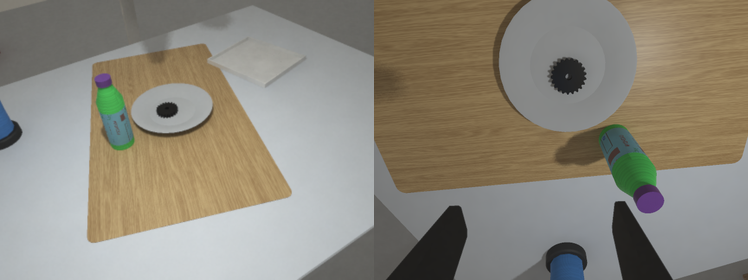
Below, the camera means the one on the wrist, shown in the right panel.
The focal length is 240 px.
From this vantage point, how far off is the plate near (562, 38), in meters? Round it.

Somewhere near 0.34 m.

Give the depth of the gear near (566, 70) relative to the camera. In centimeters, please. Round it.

About 34 cm from the camera.

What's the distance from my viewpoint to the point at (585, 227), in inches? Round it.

Maybe 20 in.

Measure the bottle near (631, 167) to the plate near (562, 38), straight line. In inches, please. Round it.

Roughly 8 in.

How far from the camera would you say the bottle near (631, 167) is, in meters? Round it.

0.29 m.

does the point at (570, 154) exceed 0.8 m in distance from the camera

Nope

